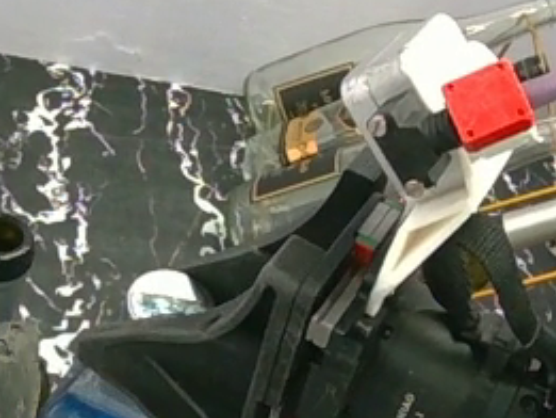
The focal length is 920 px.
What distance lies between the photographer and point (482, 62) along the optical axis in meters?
0.25

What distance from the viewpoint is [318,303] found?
259 mm

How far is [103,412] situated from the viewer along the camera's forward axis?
37.9 cm

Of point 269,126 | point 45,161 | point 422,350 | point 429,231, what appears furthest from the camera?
point 269,126

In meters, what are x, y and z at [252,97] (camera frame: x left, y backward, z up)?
(0.023, -0.887, 0.106)

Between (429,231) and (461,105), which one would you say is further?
(429,231)

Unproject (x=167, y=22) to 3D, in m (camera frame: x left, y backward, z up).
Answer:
(0.106, -0.909, 0.181)

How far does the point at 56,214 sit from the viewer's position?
0.78m

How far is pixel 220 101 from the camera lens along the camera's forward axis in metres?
0.96

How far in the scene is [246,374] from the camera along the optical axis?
293mm

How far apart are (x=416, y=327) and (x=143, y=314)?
11.6 centimetres

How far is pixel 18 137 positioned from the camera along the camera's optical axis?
82.6 centimetres

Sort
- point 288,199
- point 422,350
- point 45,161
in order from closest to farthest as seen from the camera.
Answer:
point 422,350 → point 288,199 → point 45,161

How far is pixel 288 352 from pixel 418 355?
0.133 feet

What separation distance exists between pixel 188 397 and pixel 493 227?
12.2 cm

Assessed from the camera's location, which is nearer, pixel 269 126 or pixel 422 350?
pixel 422 350

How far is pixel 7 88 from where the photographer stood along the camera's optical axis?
0.86 meters

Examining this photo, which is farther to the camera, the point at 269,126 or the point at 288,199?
the point at 269,126

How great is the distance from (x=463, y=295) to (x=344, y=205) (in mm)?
51

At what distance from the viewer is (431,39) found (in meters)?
0.25

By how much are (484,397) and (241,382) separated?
78 mm

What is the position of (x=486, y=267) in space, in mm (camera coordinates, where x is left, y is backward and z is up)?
(-62, -272, -18)
